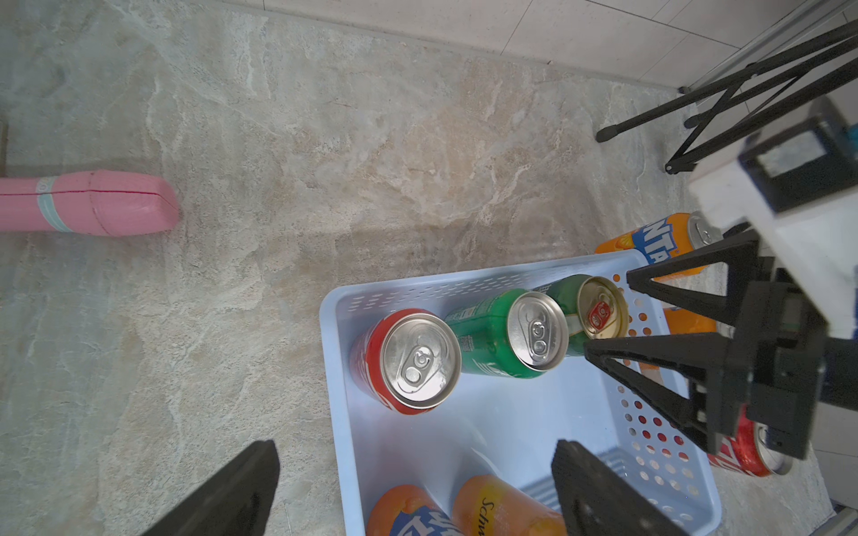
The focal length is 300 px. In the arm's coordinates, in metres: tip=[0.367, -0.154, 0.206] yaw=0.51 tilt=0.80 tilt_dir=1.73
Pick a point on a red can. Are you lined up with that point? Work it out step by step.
Red can: pixel (406, 354)
Spot straight below the gripper: (345, 398)
Gap right in the image ≈ 0.021 m
Gap up in the image ≈ 0.032 m
Image right, in the arm's axes = (cos(yaw), sin(yaw)) = (cos(0.51), sin(0.51)) = (0.873, 0.488)
Image up, in the arm's axes = (-sin(yaw), cos(yaw)) = (-0.488, 0.873)
Move = gap right · image right + gap up · image up = 0.021 · (0.873, 0.488) + 0.032 · (-0.488, 0.873) = (0.003, 0.038) m
Target = tip + move = (0.367, -0.154) + (0.003, 0.038) = (0.370, -0.116) m
Distance to move = √(0.003² + 0.038²) = 0.038 m
Lined up (within 0.02 m)? 0.038 ≥ 0.02, so no
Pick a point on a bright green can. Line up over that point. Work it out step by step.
Bright green can: pixel (511, 332)
Spot straight below the gripper: (345, 398)
Gap right in the image ≈ 0.097 m
Gap up in the image ≈ 0.046 m
Image right, in the arm's axes = (cos(yaw), sin(yaw)) = (cos(0.51), sin(0.51)) = (0.873, 0.488)
Image up, in the arm's axes = (-sin(yaw), cos(yaw)) = (-0.488, 0.873)
Move = gap right · image right + gap up · image up = 0.097 · (0.873, 0.488) + 0.046 · (-0.488, 0.873) = (0.062, 0.087) m
Target = tip + move = (0.367, -0.154) + (0.062, 0.087) = (0.429, -0.067) m
Distance to move = √(0.062² + 0.087²) = 0.107 m
Lined up already (within 0.02 m)? 0.107 ≥ 0.02, so no
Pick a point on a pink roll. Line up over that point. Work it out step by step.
Pink roll: pixel (105, 203)
Spot straight below the gripper: (345, 398)
Gap right in the image ≈ -0.175 m
Gap up in the image ≈ 0.126 m
Image right, in the arm's axes = (cos(yaw), sin(yaw)) = (cos(0.51), sin(0.51)) = (0.873, 0.488)
Image up, in the arm's axes = (-sin(yaw), cos(yaw)) = (-0.488, 0.873)
Move = gap right · image right + gap up · image up = -0.175 · (0.873, 0.488) + 0.126 · (-0.488, 0.873) = (-0.214, 0.025) m
Target = tip + move = (0.367, -0.154) + (-0.214, 0.025) = (0.153, -0.129) m
Distance to move = √((-0.214)² + 0.025²) = 0.215 m
Lined up already (within 0.02 m)? 0.215 ≥ 0.02, so no
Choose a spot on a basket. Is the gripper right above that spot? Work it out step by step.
Basket: pixel (496, 429)
Spot straight below the gripper: (345, 398)
Gap right in the image ≈ 0.153 m
Gap up in the image ≈ -0.032 m
Image right, in the arm's axes = (cos(yaw), sin(yaw)) = (cos(0.51), sin(0.51)) = (0.873, 0.488)
Image up, in the arm's axes = (-sin(yaw), cos(yaw)) = (-0.488, 0.873)
Move = gap right · image right + gap up · image up = 0.153 · (0.873, 0.488) + (-0.032) · (-0.488, 0.873) = (0.149, 0.047) m
Target = tip + move = (0.367, -0.154) + (0.149, 0.047) = (0.516, -0.107) m
Distance to move = √(0.149² + 0.047²) = 0.156 m
Lined up (within 0.02 m)? 0.156 ≥ 0.02, so no
